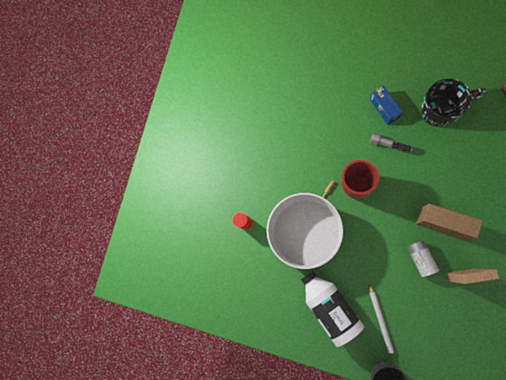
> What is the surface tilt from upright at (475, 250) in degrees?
90°
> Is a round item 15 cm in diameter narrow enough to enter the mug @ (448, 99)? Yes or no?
No
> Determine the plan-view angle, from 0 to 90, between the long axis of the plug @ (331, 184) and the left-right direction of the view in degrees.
55°
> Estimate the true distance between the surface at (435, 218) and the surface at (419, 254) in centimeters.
7 cm
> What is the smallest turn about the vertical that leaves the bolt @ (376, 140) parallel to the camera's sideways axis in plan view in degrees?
21°
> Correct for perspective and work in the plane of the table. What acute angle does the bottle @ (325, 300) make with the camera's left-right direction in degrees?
55°
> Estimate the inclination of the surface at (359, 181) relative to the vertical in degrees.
90°
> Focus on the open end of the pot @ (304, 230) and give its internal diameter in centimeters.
14 cm
